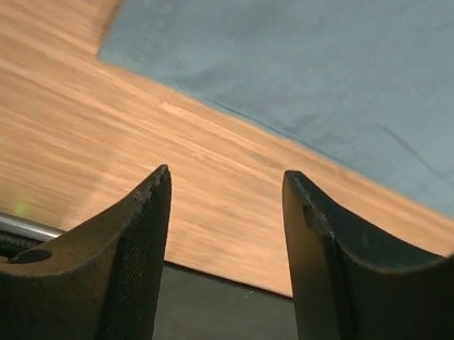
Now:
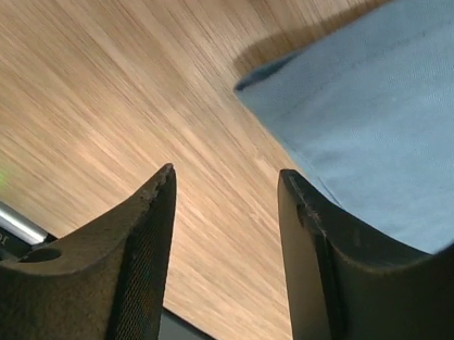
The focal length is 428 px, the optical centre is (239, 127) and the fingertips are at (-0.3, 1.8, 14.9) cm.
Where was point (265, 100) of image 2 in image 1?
[121, 53]
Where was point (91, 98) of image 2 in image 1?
[22, 108]
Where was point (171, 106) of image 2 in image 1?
[74, 90]
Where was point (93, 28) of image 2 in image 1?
out of view
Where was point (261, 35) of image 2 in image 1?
[93, 10]
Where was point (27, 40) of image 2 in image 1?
out of view
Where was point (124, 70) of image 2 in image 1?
[28, 78]
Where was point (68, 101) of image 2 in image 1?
[9, 117]
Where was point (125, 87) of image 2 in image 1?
[37, 90]
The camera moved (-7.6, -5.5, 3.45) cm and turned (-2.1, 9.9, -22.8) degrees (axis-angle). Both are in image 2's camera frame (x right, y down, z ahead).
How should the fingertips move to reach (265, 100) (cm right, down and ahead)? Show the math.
Match in image 1: (121, 53)
Lens distortion: small
With the camera's turn undone = (121, 53) rotated by (2.1, -9.9, 22.8) degrees = (82, -26)
Shift in x = 82 - 265 = -183 px
Pixels from centre = 82 - 239 = -157 px
Depth = (focal length × move right - pixels from centre × move ahead) / shift = (428 × (-7.6) - (-157) × 3.45) / (-183) = (-3252.8 - (-541.65)) / (-183) = -2711.15 / (-183) = 14.8 cm
Right of the camera = (x - centre x) × depth / focal length = (265 - 239) × 14.8 / 428 = 0.9 cm
Down from the camera = (y - centre y) × depth / focal length = (100 - 127) × 14.8 / 428 = -0.9 cm
Offset = (right, down, depth) - fingertips = (0.9, -0.9, 14.8) - (-0.3, 1.8, 14.9) = (1.2, -2.7, -0.1) cm
Between the fingers? no
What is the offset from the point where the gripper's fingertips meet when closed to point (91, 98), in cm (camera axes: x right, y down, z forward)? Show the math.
Match in image 1: (22, 108)
Lens distortion: small
With the camera's turn undone = (22, 108) rotated by (2.1, -9.9, 22.8) degrees = (-49, -18)
Shift in x = -49 - 91 = -140 px
Pixels from centre = -49 - 239 = -288 px
Depth = (focal length × move right - pixels from centre × move ahead) / shift = (428 × (-7.6) - (-288) × 3.45) / (-140) = (-3252.8 - (-993.6)) / (-140) = -2259.2 / (-140) = 16.1 cm
Right of the camera = (x - centre x) × depth / focal length = (91 - 239) × 16.1 / 428 = -5.6 cm
Down from the camera = (y - centre y) × depth / focal length = (98 - 127) × 16.1 / 428 = -1.1 cm
Offset = (right, down, depth) - fingertips = (-5.6, -1.1, 16.1) - (-0.3, 1.8, 14.9) = (-5.3, -2.9, 1.2) cm
Between the fingers? no
